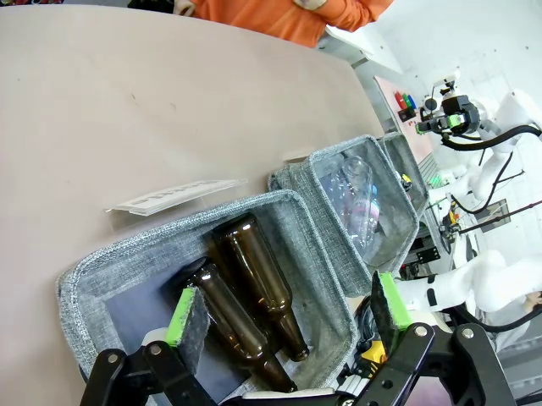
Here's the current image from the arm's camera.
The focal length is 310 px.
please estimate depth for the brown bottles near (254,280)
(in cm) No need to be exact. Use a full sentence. The range from the camera to the brown bottles near (254,280) is 33 cm.
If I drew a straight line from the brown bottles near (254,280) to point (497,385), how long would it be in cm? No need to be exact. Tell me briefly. Straight-line distance, the brown bottles near (254,280) to point (497,385): 28 cm.
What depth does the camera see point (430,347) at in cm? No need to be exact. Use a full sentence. From the lens, point (430,347) is about 9 cm away.
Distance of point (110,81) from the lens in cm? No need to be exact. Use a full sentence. The distance from the camera to point (110,81) is 31 cm.
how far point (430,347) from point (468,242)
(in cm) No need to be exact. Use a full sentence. Going straight from point (430,347) to point (468,242) covers 266 cm.
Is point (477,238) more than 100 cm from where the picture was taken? Yes
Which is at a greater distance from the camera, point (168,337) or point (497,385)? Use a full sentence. Comparing point (497,385) and point (168,337), the more distant object is point (168,337).
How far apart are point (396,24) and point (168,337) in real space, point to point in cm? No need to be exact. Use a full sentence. The distance separating point (396,24) and point (168,337) is roughly 298 cm.
